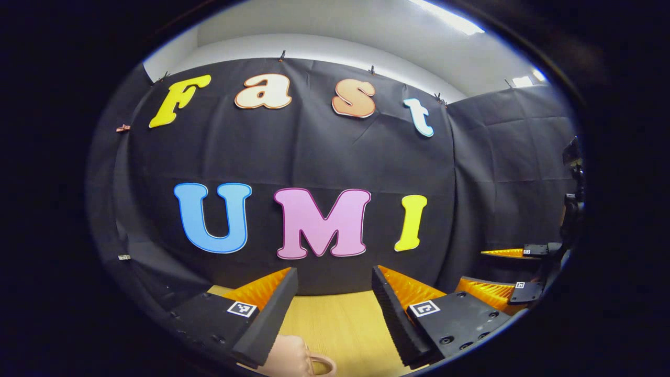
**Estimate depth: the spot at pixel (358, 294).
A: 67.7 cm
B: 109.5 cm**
A

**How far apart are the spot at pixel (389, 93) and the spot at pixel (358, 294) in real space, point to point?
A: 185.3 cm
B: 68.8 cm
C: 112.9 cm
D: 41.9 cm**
C

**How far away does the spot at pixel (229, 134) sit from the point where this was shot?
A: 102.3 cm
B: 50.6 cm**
B

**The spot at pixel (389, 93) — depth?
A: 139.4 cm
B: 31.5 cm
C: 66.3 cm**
C

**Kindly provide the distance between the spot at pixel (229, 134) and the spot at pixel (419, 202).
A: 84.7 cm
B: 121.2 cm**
A

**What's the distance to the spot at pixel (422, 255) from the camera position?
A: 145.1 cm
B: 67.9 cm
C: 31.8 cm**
B

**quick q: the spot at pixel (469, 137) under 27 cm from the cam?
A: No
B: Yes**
A

